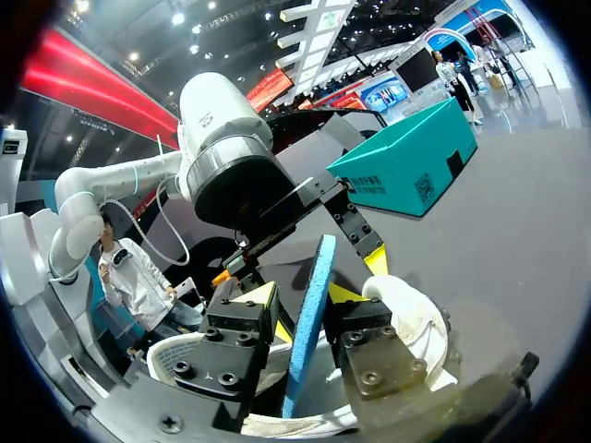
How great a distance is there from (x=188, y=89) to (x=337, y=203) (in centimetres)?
26.6

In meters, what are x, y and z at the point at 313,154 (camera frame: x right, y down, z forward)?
(0.183, -0.783, 2.555)

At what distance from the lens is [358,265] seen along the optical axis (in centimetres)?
32.4

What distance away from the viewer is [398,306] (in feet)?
0.277

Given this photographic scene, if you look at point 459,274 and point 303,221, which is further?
point 303,221

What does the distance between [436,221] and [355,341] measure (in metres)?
0.294

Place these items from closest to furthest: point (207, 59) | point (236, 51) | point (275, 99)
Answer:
point (207, 59), point (236, 51), point (275, 99)

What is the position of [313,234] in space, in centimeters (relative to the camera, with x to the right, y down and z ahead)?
(4.3, 6.9, 61.3)

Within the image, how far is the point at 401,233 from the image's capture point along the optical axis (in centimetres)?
31.8

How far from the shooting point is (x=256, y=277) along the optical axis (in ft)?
0.564

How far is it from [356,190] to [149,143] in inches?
288.83

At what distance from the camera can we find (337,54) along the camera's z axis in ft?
20.196

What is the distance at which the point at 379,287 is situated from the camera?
0.324 ft

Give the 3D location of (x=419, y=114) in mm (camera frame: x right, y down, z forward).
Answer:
(351, -287, 443)

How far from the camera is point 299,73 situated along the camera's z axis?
6425 millimetres

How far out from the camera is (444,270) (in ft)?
0.601

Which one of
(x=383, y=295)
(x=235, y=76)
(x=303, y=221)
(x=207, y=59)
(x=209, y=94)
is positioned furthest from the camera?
(x=235, y=76)

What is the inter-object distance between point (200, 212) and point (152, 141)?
7.419 m

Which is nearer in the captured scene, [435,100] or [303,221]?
[303,221]

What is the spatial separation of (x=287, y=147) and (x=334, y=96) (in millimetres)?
5957

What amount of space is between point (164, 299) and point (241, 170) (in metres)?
1.538

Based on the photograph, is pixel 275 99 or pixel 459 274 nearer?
pixel 459 274

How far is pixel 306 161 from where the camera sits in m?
2.549
